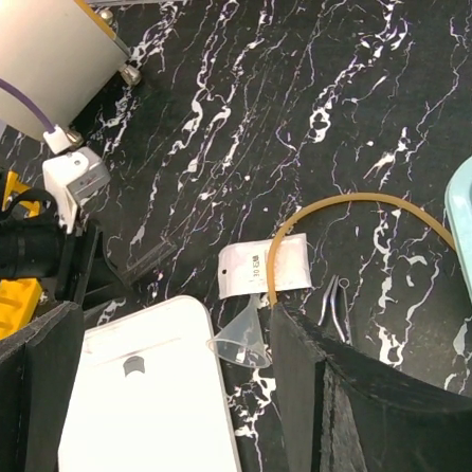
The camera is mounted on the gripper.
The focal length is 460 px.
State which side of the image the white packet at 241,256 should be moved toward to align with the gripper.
Left
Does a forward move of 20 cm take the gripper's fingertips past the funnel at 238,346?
Yes
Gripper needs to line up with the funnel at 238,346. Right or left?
Right
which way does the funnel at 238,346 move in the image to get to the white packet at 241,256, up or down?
Up
